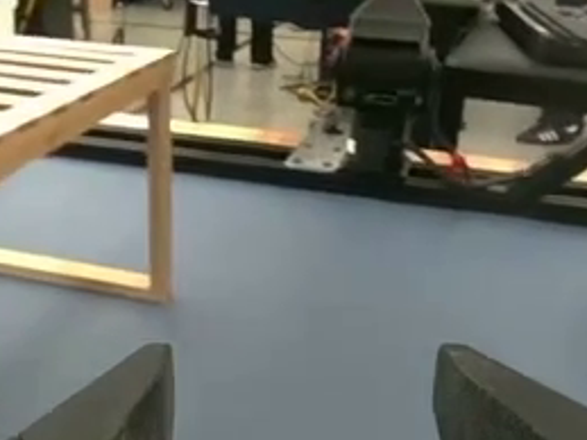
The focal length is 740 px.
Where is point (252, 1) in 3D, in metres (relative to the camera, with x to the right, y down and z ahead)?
(-0.065, -0.332, 1.129)

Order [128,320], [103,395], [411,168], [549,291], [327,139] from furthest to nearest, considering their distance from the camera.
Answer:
[327,139] > [411,168] > [549,291] > [128,320] > [103,395]

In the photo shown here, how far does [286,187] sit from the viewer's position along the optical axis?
28.17 inches

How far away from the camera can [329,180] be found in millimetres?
715

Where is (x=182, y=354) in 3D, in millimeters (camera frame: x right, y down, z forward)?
(-69, 83, 444)

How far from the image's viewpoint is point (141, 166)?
744 millimetres

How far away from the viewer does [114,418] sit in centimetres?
7.7

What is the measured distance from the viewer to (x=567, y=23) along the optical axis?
117.5 cm

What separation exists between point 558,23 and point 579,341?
0.79m

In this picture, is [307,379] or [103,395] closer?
[103,395]

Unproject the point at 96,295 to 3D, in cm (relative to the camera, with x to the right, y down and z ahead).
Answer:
(-13.8, 5.3, 50.1)

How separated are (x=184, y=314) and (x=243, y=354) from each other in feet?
0.20

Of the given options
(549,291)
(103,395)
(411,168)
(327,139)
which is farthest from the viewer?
(327,139)

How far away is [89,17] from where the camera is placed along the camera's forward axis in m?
4.97

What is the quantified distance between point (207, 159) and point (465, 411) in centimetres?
65.9

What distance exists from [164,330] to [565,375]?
0.819 feet

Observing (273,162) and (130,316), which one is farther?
(273,162)

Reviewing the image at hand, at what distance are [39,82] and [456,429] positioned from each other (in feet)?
1.03

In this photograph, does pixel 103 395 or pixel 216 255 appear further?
pixel 216 255

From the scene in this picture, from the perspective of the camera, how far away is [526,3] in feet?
4.45

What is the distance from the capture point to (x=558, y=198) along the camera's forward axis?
0.68 metres

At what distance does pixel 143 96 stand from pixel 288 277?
7.55 inches

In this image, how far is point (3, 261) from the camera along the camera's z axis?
0.52 metres
